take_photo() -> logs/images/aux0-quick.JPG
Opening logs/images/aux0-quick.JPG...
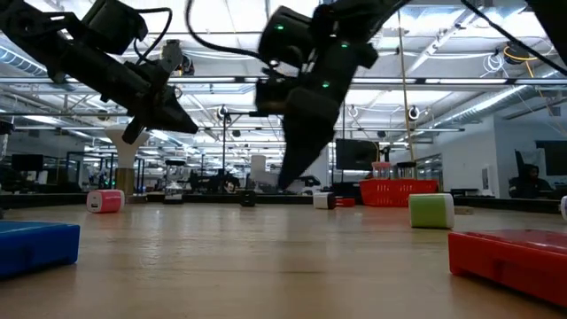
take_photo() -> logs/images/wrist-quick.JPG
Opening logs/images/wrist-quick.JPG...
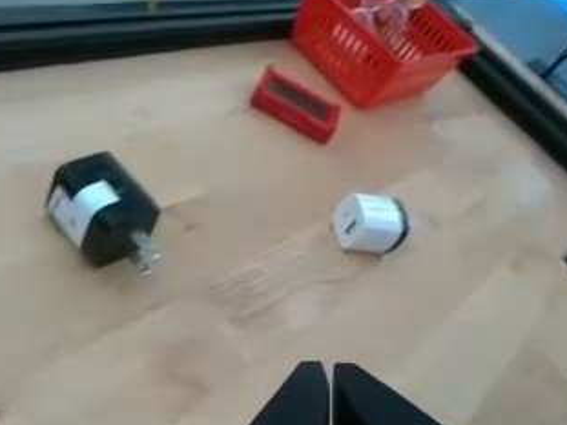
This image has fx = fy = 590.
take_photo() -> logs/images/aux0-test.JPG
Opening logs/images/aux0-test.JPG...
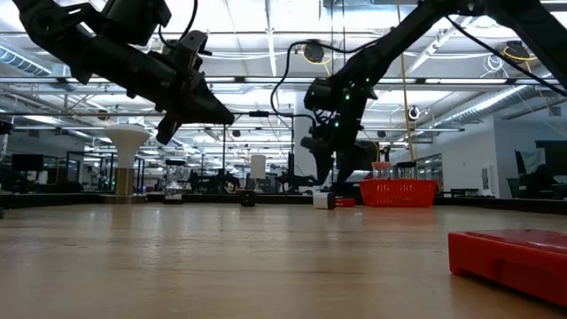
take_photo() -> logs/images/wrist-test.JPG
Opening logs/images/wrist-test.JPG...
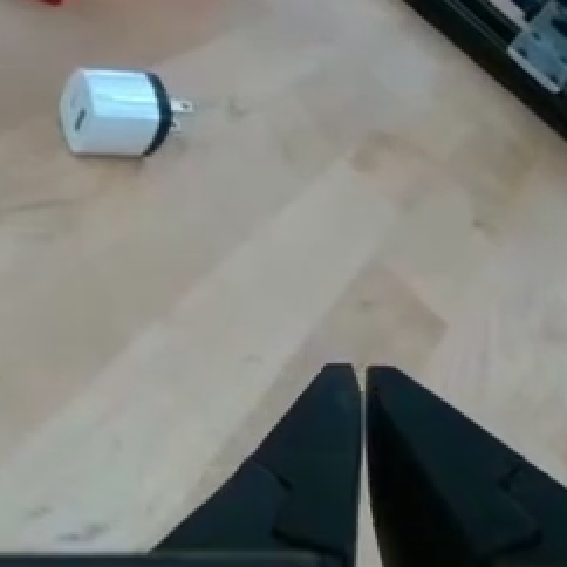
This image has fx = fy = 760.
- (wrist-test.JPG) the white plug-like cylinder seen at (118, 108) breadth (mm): 45
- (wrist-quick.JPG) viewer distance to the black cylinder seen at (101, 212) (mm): 244
